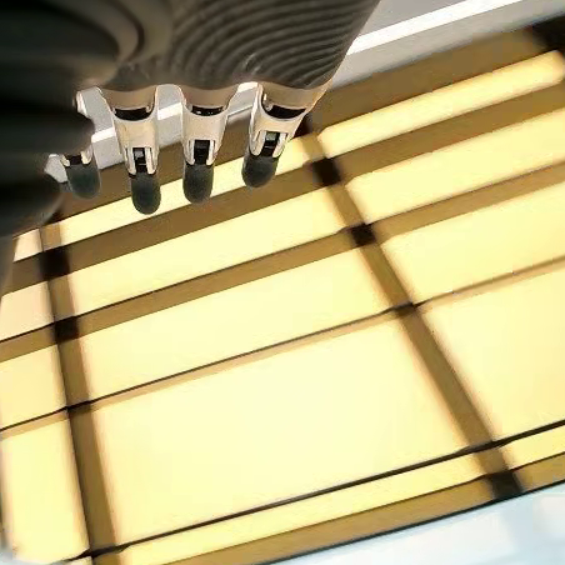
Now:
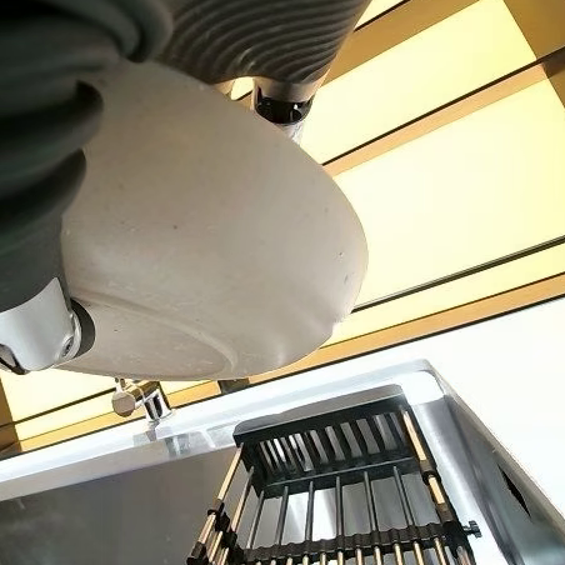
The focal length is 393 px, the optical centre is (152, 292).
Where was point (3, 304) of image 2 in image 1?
on the gripper
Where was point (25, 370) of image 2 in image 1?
moved
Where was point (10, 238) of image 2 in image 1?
on the gripper
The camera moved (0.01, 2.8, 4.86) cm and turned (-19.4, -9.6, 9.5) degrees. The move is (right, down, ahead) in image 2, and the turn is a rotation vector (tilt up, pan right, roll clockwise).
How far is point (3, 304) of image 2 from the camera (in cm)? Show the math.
Same point in image 1: it moves with the camera, so can't triangulate
Depth by eye ≈ 8.7 cm
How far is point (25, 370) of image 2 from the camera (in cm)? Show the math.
Same point in image 1: it moved, so can't triangulate
Depth by eye ≈ 11.0 cm
